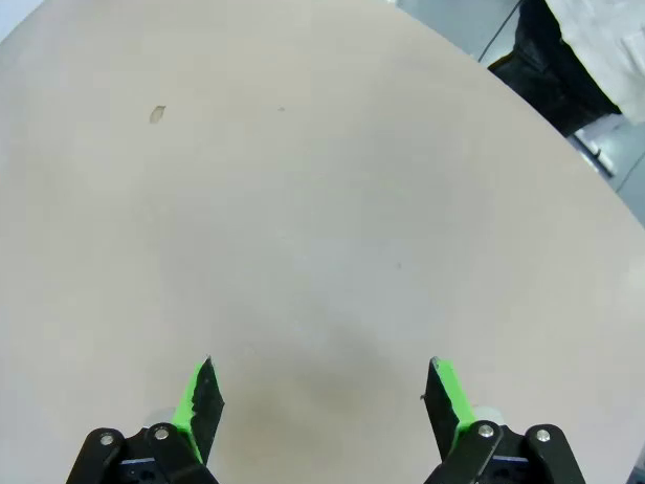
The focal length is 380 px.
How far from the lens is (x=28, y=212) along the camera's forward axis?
23.3 centimetres

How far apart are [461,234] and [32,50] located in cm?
43.7

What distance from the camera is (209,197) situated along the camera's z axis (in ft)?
0.843

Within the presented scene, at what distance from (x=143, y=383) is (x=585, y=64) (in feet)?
2.204

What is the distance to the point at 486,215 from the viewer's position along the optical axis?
287mm

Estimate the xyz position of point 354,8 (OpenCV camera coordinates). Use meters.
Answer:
(0.029, -0.224, 0.316)

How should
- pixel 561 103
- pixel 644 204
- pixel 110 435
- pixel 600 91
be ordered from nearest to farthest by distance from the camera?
pixel 110 435, pixel 600 91, pixel 561 103, pixel 644 204

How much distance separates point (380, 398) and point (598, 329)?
0.225 metres

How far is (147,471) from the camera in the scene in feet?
0.260

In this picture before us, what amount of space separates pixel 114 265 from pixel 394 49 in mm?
292

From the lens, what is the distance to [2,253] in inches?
8.77

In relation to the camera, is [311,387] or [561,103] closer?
[311,387]

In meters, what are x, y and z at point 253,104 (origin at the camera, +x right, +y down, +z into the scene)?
(-0.053, -0.107, 0.278)

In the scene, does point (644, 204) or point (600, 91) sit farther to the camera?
point (644, 204)

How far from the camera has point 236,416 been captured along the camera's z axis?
0.747 ft

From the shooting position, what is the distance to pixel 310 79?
0.290 meters

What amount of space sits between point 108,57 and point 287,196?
0.695 ft

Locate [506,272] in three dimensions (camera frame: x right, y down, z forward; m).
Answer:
(0.147, 0.024, 0.279)

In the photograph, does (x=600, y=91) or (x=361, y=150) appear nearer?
(x=361, y=150)

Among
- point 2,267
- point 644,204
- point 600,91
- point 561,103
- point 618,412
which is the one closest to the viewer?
point 2,267

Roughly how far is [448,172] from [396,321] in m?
0.126

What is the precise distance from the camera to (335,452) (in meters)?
0.231

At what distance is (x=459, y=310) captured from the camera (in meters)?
0.266
